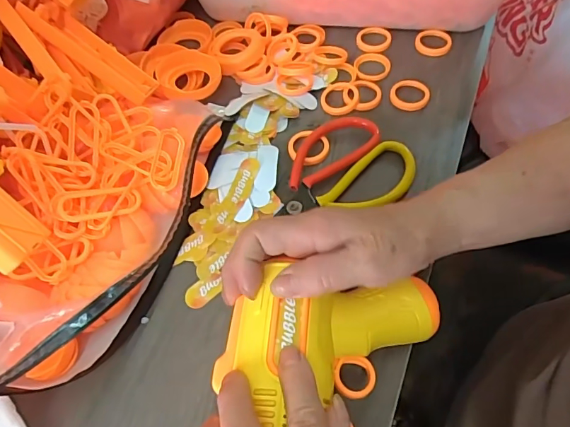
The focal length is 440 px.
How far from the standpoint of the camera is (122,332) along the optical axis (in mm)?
299

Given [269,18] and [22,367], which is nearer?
[22,367]

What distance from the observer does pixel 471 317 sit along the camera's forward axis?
408 millimetres

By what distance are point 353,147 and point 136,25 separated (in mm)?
241

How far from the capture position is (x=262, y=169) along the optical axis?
36.0 centimetres

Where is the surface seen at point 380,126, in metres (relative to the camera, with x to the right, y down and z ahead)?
(0.084, -0.078, 0.391)

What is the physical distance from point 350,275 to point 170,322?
14.0cm

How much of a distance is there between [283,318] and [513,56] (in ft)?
1.709

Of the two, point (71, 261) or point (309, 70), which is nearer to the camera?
point (71, 261)

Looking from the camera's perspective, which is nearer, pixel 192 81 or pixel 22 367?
pixel 22 367

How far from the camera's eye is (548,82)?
1.762 feet

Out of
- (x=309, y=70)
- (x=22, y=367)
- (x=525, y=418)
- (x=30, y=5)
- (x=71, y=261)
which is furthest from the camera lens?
(x=309, y=70)

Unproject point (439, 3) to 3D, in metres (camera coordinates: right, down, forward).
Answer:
(0.143, -0.194, 0.408)

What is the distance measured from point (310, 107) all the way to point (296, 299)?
216 millimetres

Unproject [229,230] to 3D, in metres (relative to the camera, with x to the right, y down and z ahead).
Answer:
(-0.042, 0.013, 0.335)

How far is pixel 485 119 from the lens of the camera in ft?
2.165

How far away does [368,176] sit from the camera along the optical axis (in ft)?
1.169

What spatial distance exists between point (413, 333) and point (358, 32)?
0.316m

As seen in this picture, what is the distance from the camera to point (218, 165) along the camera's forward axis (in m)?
0.372

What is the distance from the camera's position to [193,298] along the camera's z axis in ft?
1.036

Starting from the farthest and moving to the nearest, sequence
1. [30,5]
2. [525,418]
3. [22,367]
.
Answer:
[30,5] → [525,418] → [22,367]

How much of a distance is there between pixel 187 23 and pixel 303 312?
35.8 cm

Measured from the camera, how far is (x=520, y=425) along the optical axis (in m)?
0.261
